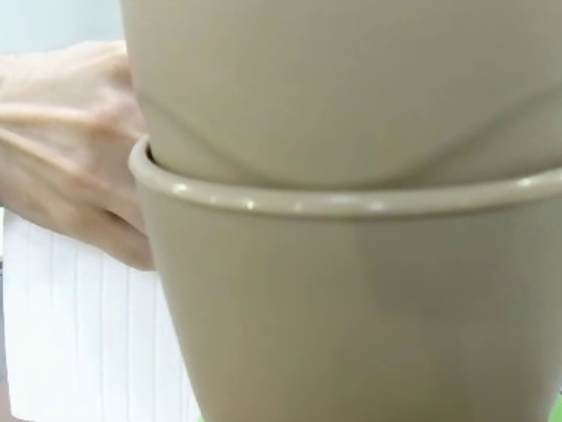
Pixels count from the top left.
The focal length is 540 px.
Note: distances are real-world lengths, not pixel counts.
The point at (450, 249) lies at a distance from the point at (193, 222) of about 3.2 centimetres.
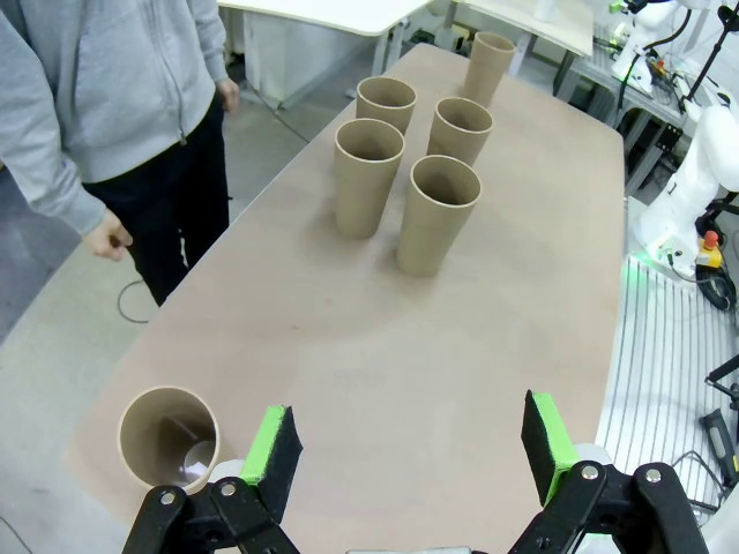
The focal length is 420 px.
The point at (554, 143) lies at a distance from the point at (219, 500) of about 94.8 centimetres.
